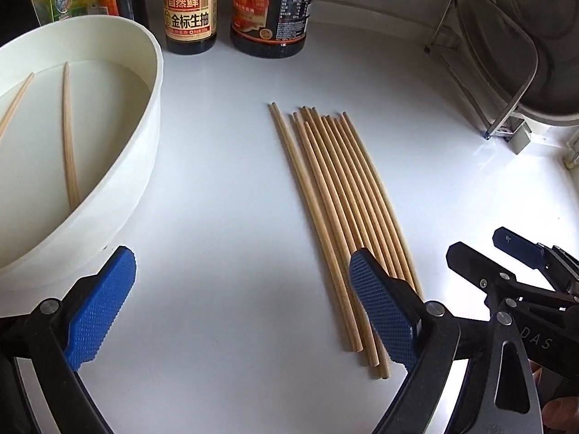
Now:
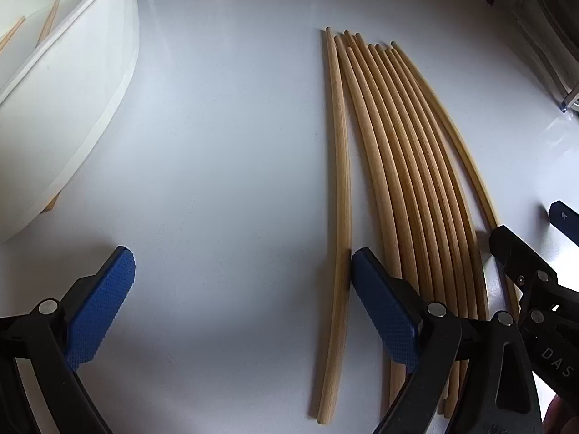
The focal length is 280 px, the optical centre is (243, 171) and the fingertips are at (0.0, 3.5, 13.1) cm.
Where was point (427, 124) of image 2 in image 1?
[365, 180]
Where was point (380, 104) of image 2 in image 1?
[330, 167]
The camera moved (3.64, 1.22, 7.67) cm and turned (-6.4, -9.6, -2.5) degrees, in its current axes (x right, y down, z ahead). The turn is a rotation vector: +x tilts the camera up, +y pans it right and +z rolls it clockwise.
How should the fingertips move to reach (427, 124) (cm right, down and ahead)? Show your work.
Same point in image 1: (365, 180)
Lens distortion: too large to triangulate
Depth ≈ 14.0 cm
Right of the camera ≈ 11.1 cm
Down from the camera ≈ -2.8 cm
Offset = (right, down, depth) − fingertips = (11.1, -2.8, 14.0) − (0.0, 3.5, 13.1) = (11.1, -6.3, 0.9) cm
Between the fingers? no
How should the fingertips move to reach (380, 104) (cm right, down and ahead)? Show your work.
Same point in image 1: (330, 167)
Lens distortion: too large to triangulate
Depth ≈ 14.8 cm
Right of the camera ≈ 8.1 cm
Down from the camera ≈ -4.0 cm
Offset = (right, down, depth) − fingertips = (8.1, -4.0, 14.8) − (0.0, 3.5, 13.1) = (8.1, -7.5, 1.7) cm
Between the fingers? no
